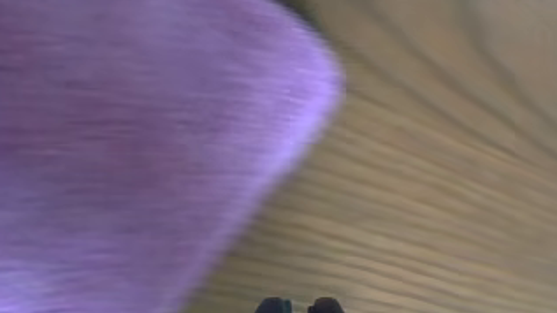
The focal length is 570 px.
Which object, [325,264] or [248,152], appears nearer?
[248,152]

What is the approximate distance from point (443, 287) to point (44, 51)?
20.9 centimetres

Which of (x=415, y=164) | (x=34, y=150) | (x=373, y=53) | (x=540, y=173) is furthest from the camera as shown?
(x=540, y=173)

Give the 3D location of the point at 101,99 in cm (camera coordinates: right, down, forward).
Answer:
(-4.2, -1.4, 13.7)

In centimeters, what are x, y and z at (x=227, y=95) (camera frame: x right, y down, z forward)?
(-1.4, -1.7, 16.1)

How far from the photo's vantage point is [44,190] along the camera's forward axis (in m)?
0.132

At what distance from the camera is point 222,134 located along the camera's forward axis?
0.532 ft

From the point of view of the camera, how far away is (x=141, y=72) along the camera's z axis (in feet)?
0.465

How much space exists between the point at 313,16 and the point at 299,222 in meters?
0.078

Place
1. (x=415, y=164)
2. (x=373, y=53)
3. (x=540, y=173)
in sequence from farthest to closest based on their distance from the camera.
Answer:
(x=540, y=173) → (x=415, y=164) → (x=373, y=53)

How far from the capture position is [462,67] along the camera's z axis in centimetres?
25.0

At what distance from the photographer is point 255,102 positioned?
0.168 metres

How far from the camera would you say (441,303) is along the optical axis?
270 mm

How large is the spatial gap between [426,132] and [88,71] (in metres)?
0.156

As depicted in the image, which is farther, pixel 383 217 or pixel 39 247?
pixel 383 217

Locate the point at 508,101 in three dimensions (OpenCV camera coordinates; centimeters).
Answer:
(11.0, -2.6, 26.8)

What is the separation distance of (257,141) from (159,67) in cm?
4.1

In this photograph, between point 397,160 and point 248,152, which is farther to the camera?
point 397,160

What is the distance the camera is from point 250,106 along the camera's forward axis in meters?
0.167

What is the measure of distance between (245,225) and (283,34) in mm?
75

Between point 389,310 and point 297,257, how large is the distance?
2.28 inches

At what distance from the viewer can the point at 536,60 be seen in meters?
0.272

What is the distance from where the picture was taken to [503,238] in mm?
284
